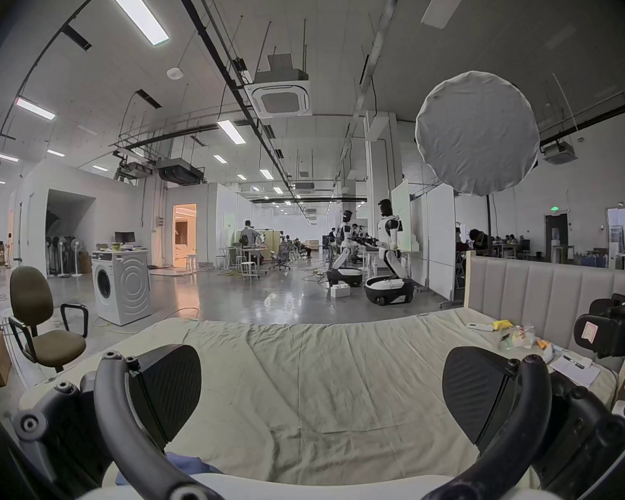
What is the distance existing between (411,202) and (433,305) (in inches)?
97.28

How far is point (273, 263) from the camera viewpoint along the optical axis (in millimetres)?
6986

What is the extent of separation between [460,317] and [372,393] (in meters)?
0.84

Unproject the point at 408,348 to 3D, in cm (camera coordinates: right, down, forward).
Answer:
(41.2, 43.6, 82.1)

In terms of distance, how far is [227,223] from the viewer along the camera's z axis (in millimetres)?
7467

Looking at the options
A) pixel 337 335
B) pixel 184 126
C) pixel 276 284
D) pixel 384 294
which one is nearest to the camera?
pixel 337 335

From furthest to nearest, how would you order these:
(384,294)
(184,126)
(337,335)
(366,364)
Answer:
(184,126) → (384,294) → (337,335) → (366,364)

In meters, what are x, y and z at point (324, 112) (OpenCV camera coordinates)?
(0.330, -4.424, 6.039)

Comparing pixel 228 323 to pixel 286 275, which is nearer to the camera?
pixel 228 323

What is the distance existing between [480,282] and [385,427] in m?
1.09

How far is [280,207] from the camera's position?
7.70 m

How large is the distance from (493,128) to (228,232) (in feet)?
25.71

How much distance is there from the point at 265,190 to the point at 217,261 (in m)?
3.22

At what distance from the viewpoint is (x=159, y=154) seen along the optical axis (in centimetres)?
588.2

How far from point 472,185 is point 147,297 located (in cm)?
352.4

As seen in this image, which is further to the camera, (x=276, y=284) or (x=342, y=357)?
(x=276, y=284)

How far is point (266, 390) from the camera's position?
1.926 ft

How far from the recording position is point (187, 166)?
19.538 feet

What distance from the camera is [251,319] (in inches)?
104.59

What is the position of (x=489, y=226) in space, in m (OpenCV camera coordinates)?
(1.418, -0.176, 1.347)

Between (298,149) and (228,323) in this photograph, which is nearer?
(228,323)

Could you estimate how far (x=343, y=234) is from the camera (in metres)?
4.24

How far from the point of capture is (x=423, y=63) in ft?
10.71
